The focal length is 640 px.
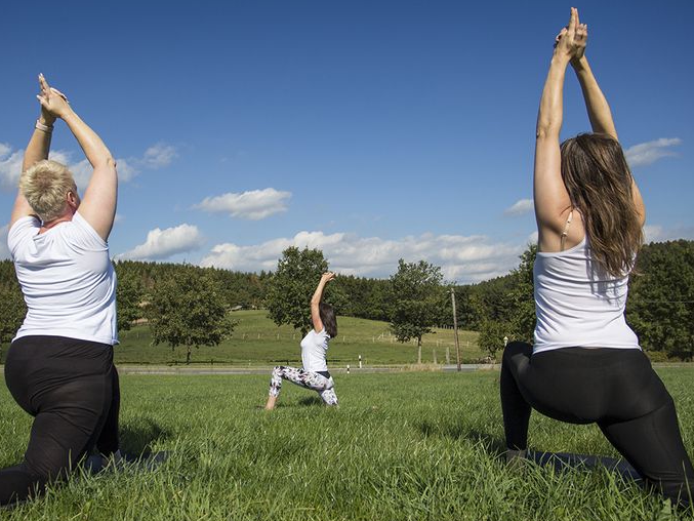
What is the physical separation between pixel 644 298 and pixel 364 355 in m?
28.0

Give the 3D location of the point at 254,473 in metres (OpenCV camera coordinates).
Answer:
(-0.61, 1.41, 4.20)

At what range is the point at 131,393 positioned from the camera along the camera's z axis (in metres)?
15.3

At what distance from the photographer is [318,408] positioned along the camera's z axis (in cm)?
978

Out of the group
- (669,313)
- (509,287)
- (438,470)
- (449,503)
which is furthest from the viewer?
(669,313)

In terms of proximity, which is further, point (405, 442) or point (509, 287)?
point (509, 287)

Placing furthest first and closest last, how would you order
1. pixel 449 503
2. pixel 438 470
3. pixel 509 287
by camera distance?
pixel 509 287
pixel 438 470
pixel 449 503

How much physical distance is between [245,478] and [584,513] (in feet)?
6.75

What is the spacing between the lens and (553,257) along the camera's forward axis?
357 cm

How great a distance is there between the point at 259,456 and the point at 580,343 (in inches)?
104

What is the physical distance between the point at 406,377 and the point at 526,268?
82.8ft

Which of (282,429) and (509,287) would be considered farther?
(509,287)

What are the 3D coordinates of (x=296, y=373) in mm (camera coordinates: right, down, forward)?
(-872, 1948, 10941)

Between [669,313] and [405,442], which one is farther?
[669,313]

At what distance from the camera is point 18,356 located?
141 inches

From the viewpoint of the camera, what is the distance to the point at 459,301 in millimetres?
69651

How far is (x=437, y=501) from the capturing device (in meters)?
3.40

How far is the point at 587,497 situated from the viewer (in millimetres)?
3354

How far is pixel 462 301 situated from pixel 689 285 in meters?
21.5

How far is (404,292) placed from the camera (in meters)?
57.2

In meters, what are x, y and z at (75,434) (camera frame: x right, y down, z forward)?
(-1.54, 0.99, 3.56)

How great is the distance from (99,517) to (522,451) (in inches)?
107

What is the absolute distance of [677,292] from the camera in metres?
63.7
